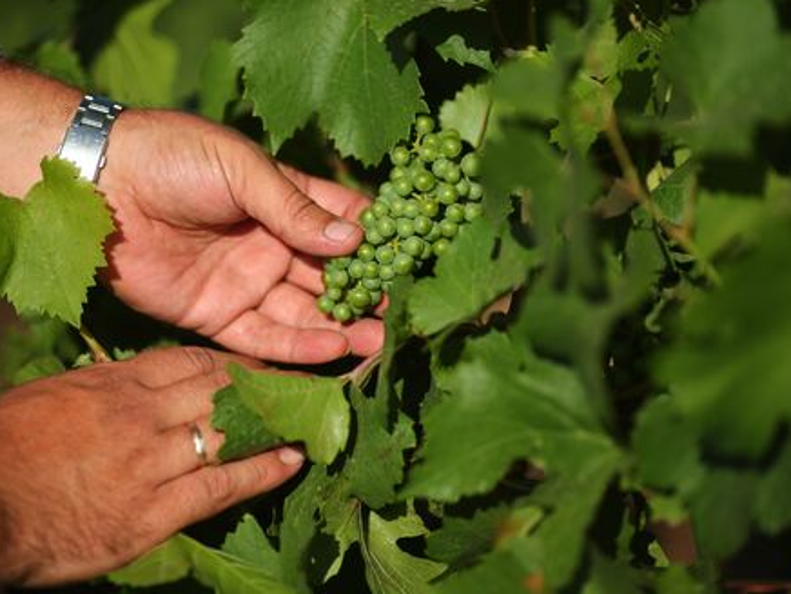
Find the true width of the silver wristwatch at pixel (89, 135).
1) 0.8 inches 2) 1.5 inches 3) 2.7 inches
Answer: 1) 0.8 inches
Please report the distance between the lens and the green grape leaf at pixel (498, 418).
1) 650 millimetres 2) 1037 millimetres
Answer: 1) 650 millimetres
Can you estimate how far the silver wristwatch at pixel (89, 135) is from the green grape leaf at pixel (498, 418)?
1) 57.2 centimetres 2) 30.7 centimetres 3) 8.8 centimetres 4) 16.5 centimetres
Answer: 2) 30.7 centimetres
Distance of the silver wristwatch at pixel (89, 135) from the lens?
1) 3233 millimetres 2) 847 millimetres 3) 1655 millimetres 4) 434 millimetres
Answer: 2) 847 millimetres
